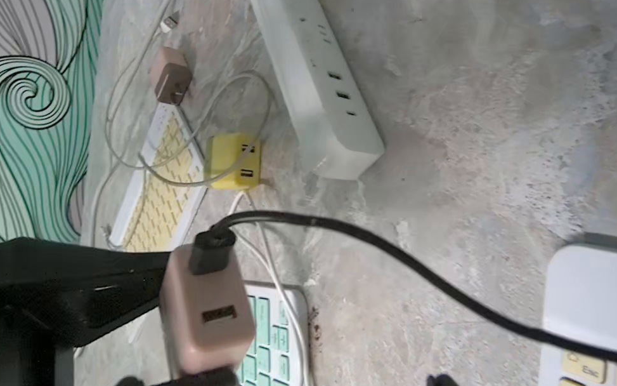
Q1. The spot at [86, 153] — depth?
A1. 75.8 cm

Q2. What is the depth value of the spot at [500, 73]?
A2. 20.2 cm

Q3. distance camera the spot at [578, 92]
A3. 18.1 cm

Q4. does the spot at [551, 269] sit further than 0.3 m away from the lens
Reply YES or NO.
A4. NO

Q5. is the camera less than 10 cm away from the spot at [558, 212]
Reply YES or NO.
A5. NO

